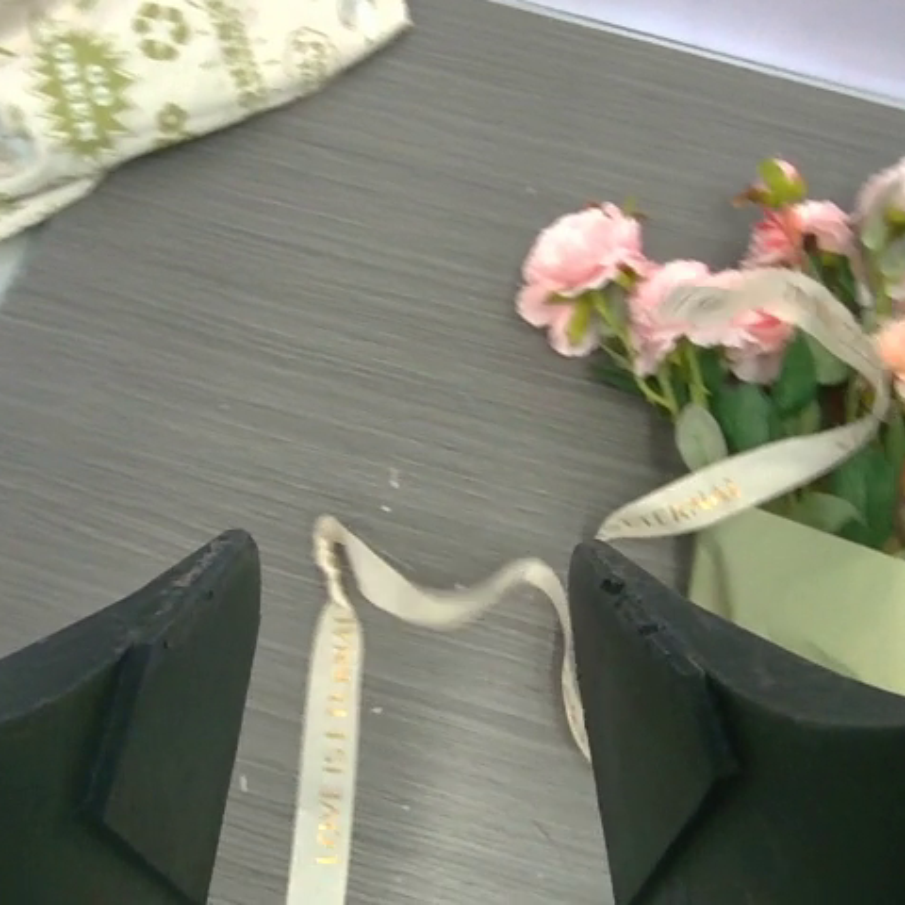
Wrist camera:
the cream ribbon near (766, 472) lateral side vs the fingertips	right
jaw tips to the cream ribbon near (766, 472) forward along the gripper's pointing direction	0.159 meters
